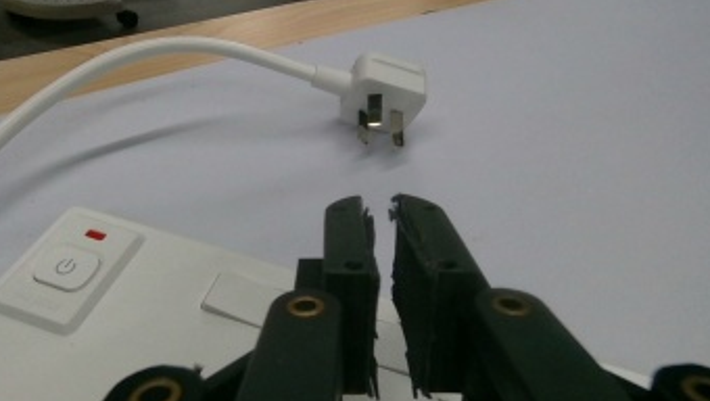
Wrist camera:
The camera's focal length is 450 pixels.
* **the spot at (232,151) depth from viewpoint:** 8.5 in
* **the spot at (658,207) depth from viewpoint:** 8.6 in
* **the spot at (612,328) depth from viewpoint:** 6.7 in
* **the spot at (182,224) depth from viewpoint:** 7.2 in
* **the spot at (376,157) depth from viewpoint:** 8.8 in
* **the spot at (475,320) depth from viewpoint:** 2.9 in
